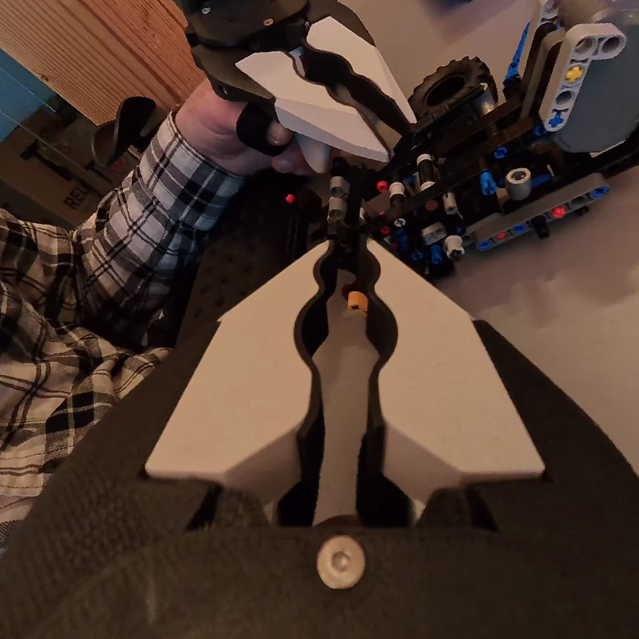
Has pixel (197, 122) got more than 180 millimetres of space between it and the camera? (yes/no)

Yes

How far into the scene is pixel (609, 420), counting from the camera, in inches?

It's about 5.3 inches away.

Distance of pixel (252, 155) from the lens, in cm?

Estimated at 30.4 centimetres.

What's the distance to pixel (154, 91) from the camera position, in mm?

Estimated at 602 millimetres.

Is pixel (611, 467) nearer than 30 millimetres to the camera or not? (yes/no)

No

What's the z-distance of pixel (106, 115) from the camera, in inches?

Its depth is about 25.2 inches.

